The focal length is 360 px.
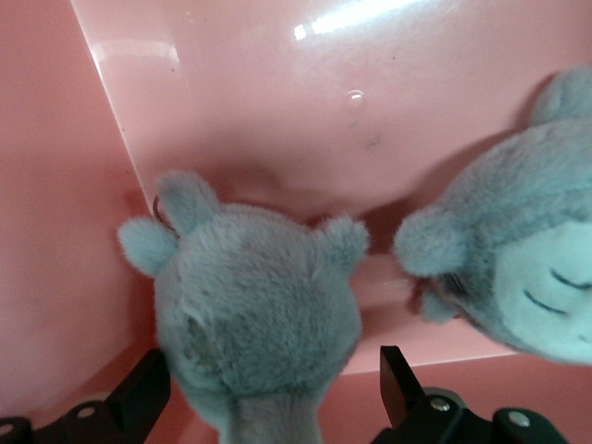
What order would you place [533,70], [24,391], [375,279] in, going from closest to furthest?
[24,391], [533,70], [375,279]

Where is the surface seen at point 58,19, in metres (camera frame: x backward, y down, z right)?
(-0.141, -0.081, -0.095)

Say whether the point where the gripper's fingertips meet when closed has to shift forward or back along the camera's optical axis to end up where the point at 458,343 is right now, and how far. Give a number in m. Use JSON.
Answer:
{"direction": "forward", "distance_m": 0.031}

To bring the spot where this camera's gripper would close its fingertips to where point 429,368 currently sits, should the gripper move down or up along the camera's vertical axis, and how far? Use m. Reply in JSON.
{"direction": "down", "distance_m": 0.022}

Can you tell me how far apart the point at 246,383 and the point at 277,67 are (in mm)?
123

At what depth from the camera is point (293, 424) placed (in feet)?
0.374

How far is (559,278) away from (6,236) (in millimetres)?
166

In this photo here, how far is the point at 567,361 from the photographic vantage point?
117 millimetres

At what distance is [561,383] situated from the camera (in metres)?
0.176

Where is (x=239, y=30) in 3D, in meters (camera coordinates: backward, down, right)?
(-0.145, -0.079, -0.024)

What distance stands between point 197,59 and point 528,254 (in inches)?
5.61

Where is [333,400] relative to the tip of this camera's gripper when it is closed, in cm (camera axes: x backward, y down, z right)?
(-3.4, 3.8, 3.0)

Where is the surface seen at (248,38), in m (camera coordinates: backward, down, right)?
(-0.146, -0.076, -0.020)

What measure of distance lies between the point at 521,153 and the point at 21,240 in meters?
0.165

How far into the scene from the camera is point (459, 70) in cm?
14.5

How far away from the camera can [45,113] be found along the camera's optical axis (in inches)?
5.15

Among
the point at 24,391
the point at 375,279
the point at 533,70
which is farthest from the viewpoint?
the point at 375,279

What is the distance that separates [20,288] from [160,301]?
44mm

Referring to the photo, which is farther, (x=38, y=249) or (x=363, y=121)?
(x=363, y=121)

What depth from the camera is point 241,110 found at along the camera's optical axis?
157mm

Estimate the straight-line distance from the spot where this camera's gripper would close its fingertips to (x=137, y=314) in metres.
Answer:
0.066

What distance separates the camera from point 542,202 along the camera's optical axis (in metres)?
0.100

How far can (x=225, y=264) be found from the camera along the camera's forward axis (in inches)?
5.01

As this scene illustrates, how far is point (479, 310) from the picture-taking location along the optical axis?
0.409 feet

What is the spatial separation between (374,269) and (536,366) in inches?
4.01

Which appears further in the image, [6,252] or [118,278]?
[118,278]

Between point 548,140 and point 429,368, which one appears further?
point 429,368
